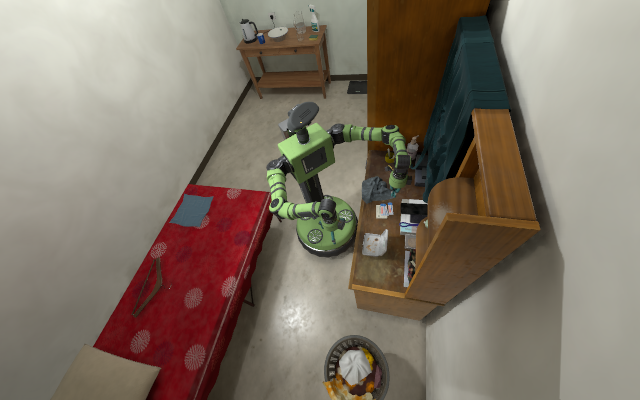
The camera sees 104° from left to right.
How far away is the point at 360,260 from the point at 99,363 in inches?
66.74

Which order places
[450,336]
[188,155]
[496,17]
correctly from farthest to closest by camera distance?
[188,155] > [450,336] > [496,17]

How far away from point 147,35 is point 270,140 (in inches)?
60.68

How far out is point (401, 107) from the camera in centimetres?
155.5

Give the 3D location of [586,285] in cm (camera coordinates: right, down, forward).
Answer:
(51.5, 16.5, 48.7)

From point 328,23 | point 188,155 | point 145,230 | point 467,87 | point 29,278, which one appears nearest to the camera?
point 467,87

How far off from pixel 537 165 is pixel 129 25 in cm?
301.5

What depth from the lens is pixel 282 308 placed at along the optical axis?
2128 millimetres

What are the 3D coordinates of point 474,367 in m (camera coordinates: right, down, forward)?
(0.590, 0.639, 0.961)

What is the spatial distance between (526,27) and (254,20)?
11.239 ft

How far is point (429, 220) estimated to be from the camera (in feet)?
3.02

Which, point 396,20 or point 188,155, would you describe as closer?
point 396,20

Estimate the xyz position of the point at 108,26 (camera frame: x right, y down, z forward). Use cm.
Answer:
(-168.4, -138.2, 200.5)

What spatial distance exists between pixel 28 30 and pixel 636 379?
2.92 metres

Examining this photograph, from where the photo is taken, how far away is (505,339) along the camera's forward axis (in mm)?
760

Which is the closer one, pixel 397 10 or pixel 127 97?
pixel 397 10

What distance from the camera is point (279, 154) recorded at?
312.5cm

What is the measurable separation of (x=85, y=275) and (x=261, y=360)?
1561 mm

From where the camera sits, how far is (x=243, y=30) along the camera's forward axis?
122.32 inches

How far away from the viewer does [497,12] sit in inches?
42.42

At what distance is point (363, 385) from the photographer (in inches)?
61.04

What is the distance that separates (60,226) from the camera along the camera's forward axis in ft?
5.99

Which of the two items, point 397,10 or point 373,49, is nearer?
point 397,10
